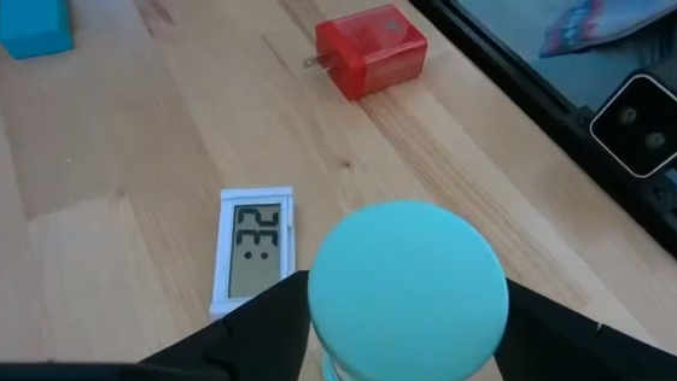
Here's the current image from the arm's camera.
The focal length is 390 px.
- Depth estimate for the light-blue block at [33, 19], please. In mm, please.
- It's roughly 243 millimetres from the lens.
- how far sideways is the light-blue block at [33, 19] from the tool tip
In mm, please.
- It comes to 216 millimetres left.
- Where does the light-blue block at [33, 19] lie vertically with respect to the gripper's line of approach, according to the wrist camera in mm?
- Estimate: 91 millimetres up.
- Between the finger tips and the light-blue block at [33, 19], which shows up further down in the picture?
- The finger tips are further down in the picture.
